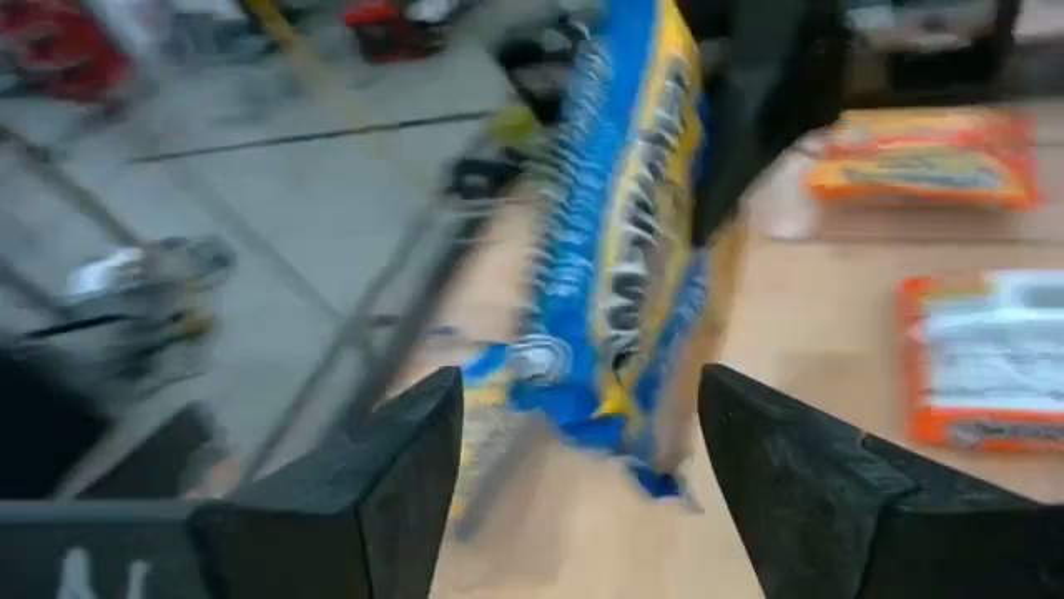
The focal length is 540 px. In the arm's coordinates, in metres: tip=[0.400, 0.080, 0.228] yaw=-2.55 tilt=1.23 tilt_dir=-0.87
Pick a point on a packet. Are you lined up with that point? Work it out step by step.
Packet: pixel (624, 250)
Spot straight below the gripper: below the image
Offset right in the image ≈ 0.013 m
Offset up in the image ≈ 0.043 m
Image right, in the arm's axes = (cos(yaw), sin(yaw)) = (cos(-2.55), sin(-2.55)) = (-0.830, -0.558)
Image up, in the arm's axes = (-sin(yaw), cos(yaw)) = (0.558, -0.830)
Move = offset right × image right + offset up × image up = 0.013 × (-0.830, -0.558) + 0.043 × (0.558, -0.830) = (0.013, -0.043) m
New position = tip + move = (0.400, 0.080) + (0.013, -0.043) = (0.413, 0.037) m
Distance to move = √(0.013² + (-0.043)²) = 0.045 m
Lined up (within 0.02 m)? 0.045 ≥ 0.02, so no
